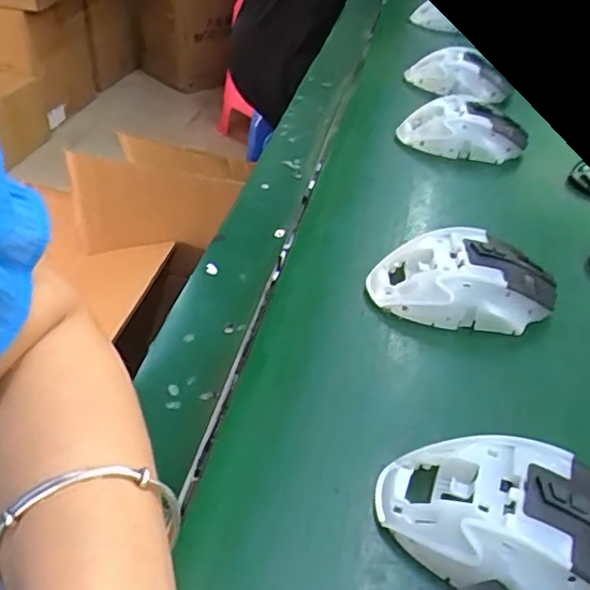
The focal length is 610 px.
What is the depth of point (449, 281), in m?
0.362
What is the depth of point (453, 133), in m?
0.547
